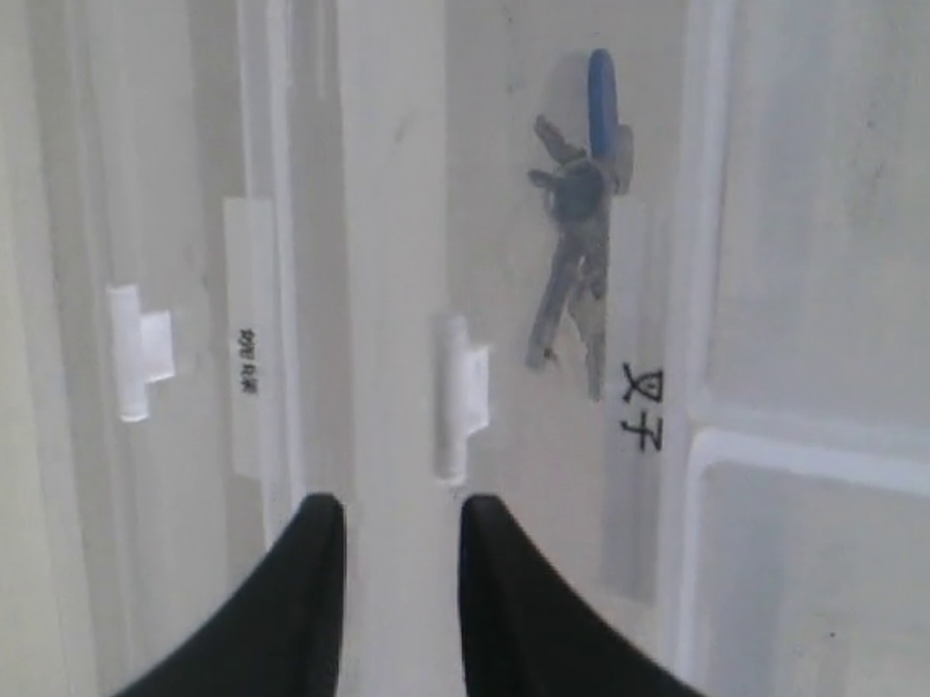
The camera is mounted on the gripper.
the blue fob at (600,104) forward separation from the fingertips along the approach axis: 4.7 centimetres
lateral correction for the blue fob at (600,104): Right
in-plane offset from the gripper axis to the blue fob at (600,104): 3.4 centimetres right, then 6.0 centimetres up
